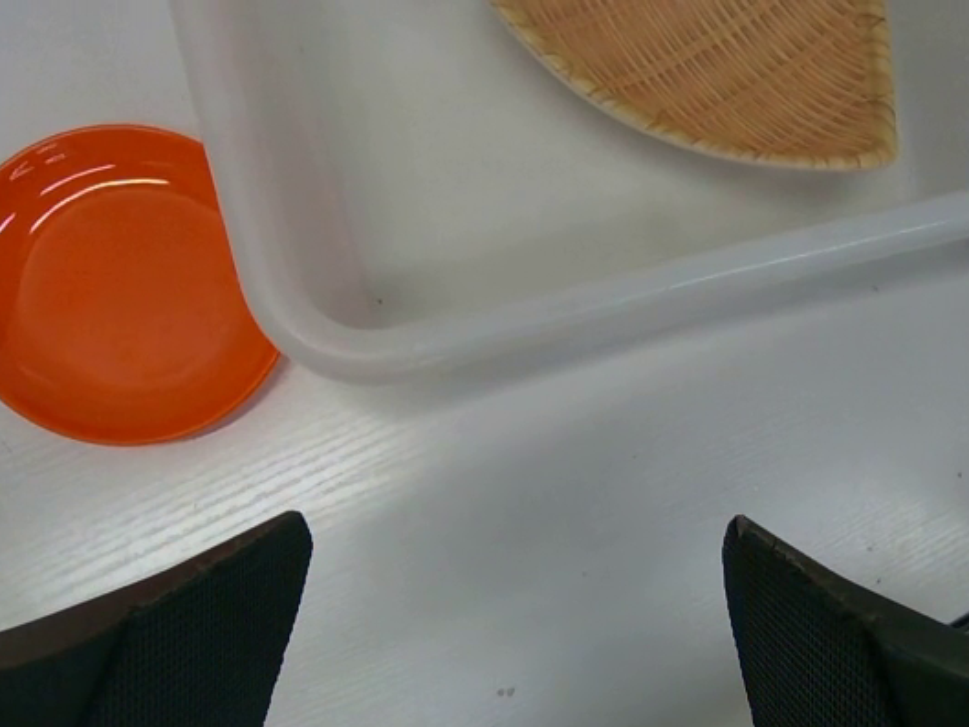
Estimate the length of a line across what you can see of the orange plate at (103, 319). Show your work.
Physical span ≈ 14.7 cm
Opposite edges: (42, 141), (151, 442)
Span in the image = √((151 − 42)² + (442 − 141)²) = 320 px
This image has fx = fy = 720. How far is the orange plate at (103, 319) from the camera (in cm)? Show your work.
Depth = focal length × physical span / span in the image = 720 × 14.7 / 320 = 33.1 cm
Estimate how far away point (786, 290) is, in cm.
40.4
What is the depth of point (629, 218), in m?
0.391
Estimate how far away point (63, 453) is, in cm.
33.5
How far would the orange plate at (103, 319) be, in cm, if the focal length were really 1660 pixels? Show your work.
Depth = focal length × physical span / span in the image = 1660 × 14.7 / 320 = 76.3 cm
